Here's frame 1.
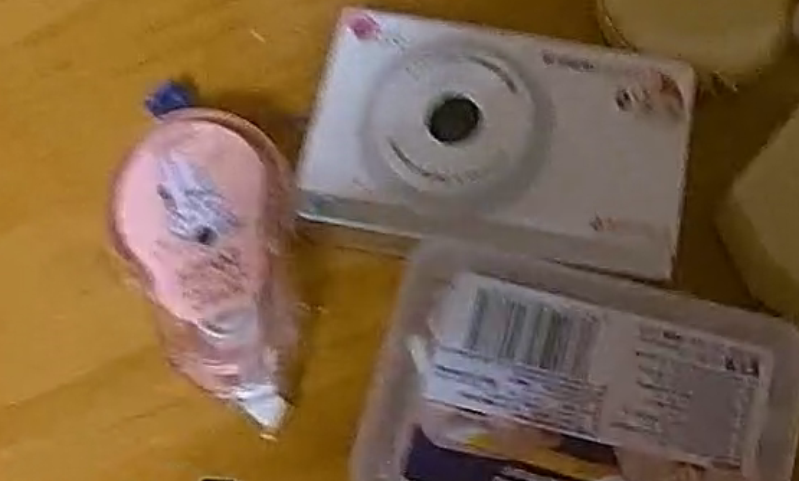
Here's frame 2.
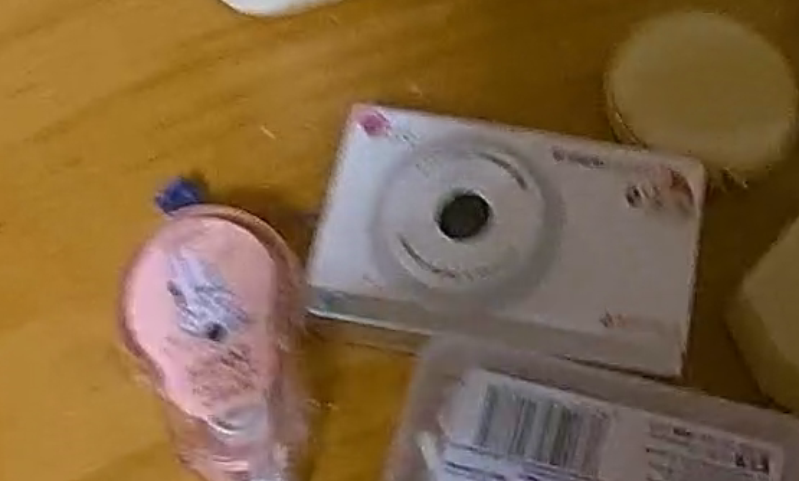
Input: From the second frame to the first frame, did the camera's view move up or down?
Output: Down.
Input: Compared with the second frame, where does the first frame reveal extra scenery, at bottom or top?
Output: Bottom.
